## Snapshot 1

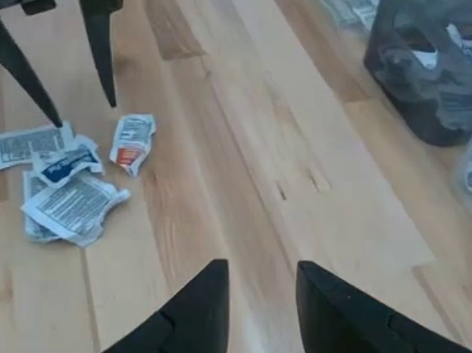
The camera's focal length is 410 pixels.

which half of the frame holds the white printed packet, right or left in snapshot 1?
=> Left
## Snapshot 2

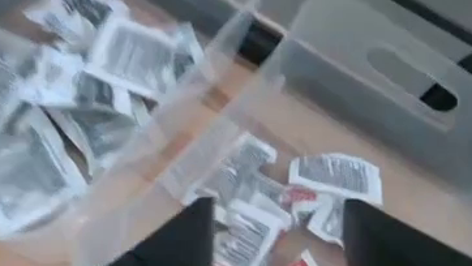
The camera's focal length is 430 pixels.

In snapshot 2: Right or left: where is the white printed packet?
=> Right
